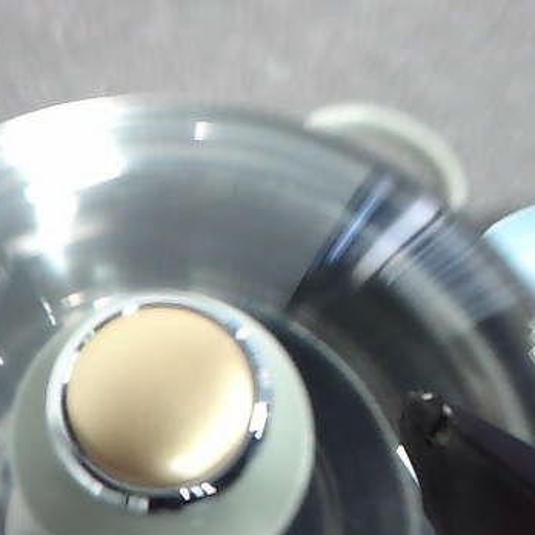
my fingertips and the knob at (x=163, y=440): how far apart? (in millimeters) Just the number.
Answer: 10
